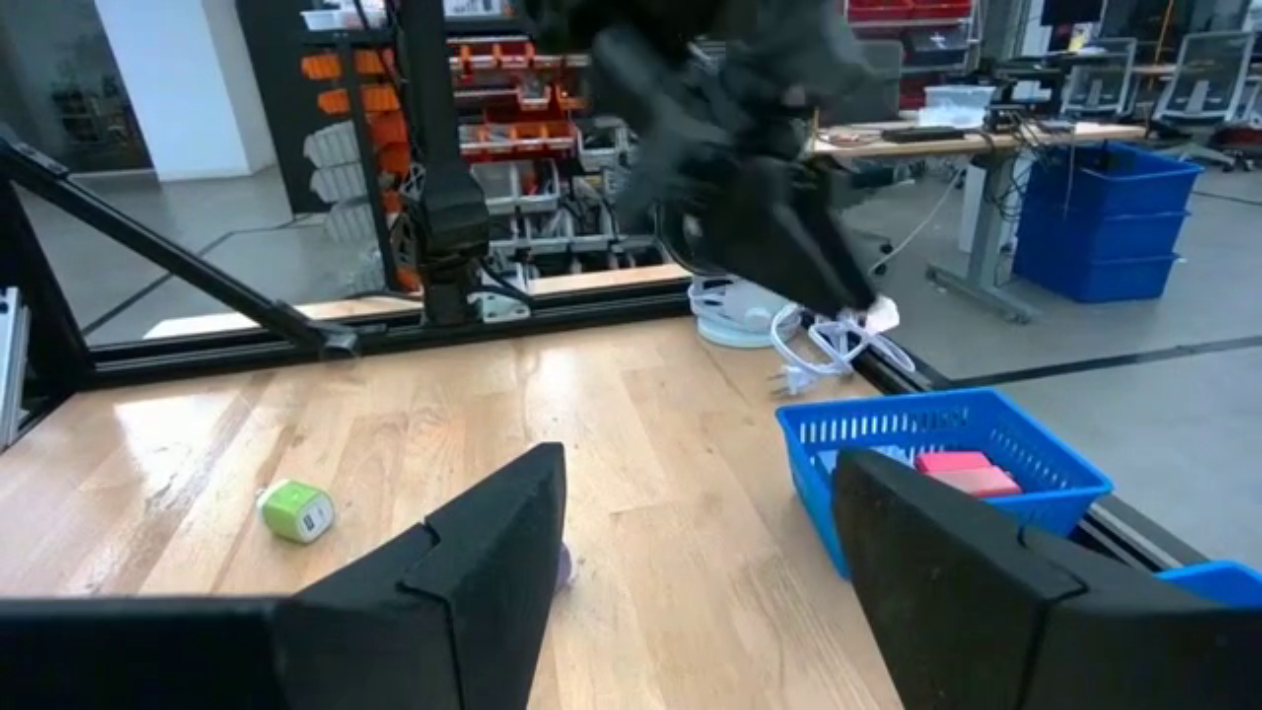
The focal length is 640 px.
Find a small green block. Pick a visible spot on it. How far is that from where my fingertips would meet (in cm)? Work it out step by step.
Where the fingertips would meet: at (695, 463), depth ≈ 10.9 cm
Small green block: at (296, 515), depth ≈ 39.4 cm
Ahead = object depth − fingertip depth = 39.4 − 10.9 = 28.5 cm
Right of the fingertips ≈ -21.9 cm
Down from the fingertips ≈ 8.2 cm
Total distance = √(ahead² + right² + down²) = √(28.5² + (-21.9)² + 8.2²) = 36.9 cm
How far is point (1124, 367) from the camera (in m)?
2.241
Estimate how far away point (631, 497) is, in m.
0.433
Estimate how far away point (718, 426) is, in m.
0.510
